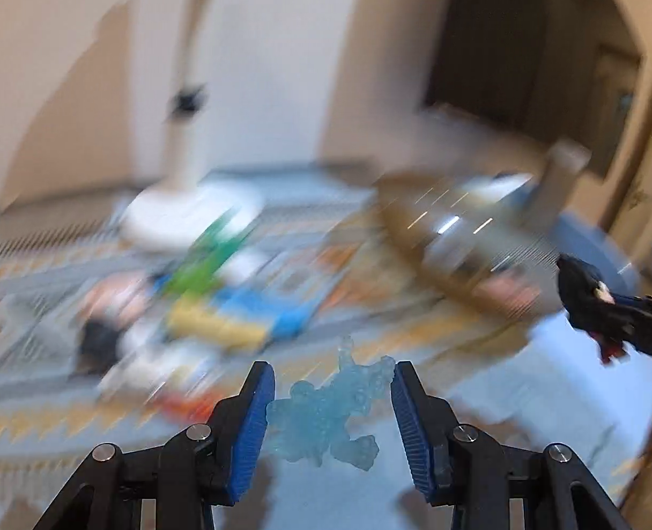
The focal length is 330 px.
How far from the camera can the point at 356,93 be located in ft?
1.492

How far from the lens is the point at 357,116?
48.2 cm

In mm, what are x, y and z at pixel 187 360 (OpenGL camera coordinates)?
(-87, -59, -187)

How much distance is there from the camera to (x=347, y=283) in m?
0.320

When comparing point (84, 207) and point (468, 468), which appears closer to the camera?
point (468, 468)

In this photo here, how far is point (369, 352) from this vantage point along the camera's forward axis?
254 millimetres

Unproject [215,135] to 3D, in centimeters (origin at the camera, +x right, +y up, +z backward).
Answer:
(-15.0, 17.7, -40.9)

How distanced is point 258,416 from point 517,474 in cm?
7.6

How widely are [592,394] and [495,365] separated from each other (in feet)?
0.459

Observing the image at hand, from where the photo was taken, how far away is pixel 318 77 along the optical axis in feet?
1.368

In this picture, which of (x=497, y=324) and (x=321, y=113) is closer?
(x=497, y=324)

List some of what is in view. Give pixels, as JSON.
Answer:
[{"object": "patterned rug", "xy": [1, 356]}]

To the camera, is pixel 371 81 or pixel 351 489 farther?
pixel 371 81

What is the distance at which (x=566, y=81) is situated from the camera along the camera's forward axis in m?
0.472

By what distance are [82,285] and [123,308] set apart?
7.3 centimetres

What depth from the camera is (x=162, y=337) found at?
0.197 meters

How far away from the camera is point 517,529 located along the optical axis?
0.453 feet

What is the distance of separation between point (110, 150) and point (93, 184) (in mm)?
54
